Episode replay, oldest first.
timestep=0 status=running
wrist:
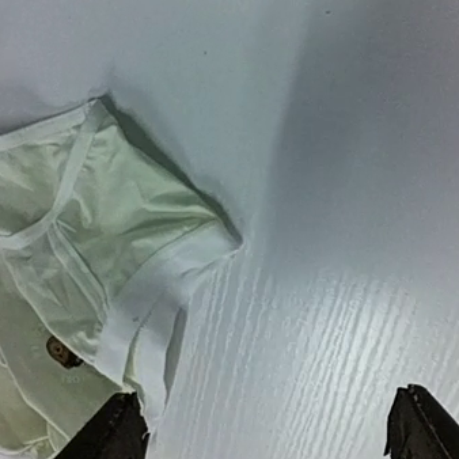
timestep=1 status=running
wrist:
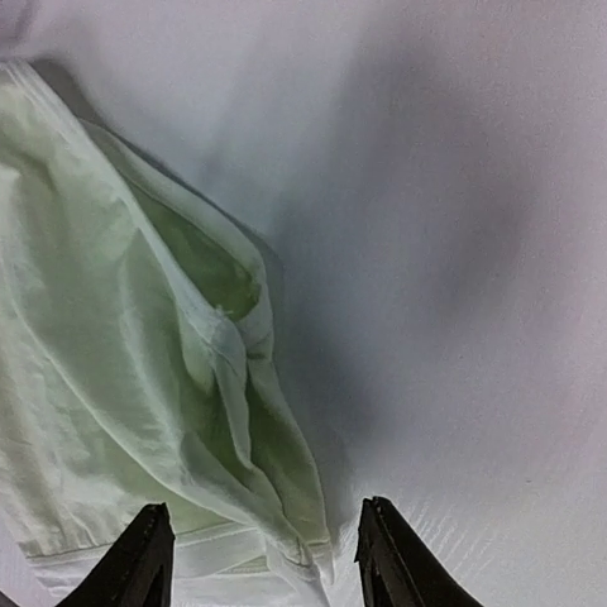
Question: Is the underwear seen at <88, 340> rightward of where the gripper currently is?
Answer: No

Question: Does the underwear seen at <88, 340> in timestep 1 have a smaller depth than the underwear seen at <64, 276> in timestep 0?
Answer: Yes

